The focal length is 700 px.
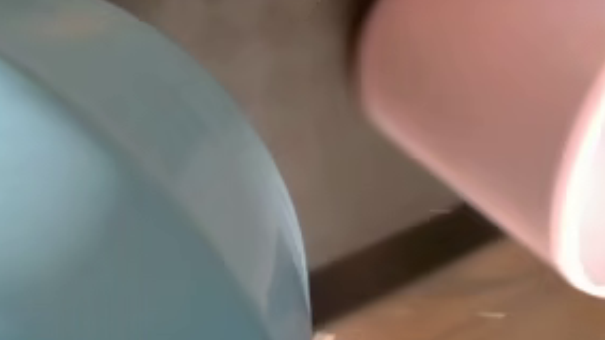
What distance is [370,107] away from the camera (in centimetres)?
21.3

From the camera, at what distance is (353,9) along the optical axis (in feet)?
0.658

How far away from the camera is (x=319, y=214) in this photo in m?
0.226

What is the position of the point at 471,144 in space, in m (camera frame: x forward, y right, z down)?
(0.164, 0.040, -0.006)

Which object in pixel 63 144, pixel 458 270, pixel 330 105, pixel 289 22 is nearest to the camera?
pixel 63 144

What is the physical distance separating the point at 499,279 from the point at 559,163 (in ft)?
0.584

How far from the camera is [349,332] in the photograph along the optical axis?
0.858 ft

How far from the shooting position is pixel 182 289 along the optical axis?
12.6 cm

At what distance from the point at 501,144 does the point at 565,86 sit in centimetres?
2.1

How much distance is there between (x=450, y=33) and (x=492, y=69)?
0.78 inches

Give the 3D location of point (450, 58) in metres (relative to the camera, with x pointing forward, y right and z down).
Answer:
(0.169, 0.036, -0.027)

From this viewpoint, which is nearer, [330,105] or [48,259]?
[48,259]

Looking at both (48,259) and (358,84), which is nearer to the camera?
(48,259)

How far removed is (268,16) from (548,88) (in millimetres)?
78

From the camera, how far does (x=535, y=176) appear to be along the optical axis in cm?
14.5

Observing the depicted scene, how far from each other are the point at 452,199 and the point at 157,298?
16.0 centimetres

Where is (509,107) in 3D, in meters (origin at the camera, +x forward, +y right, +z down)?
(0.150, 0.045, -0.014)

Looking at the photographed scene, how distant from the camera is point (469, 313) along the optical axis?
30.3 cm

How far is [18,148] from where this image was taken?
4.93 inches

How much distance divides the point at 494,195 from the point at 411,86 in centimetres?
3.9

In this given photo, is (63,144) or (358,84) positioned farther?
(358,84)

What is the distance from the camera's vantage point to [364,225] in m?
0.241

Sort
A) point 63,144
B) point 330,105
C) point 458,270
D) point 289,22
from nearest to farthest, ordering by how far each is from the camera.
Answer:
point 63,144 → point 289,22 → point 330,105 → point 458,270
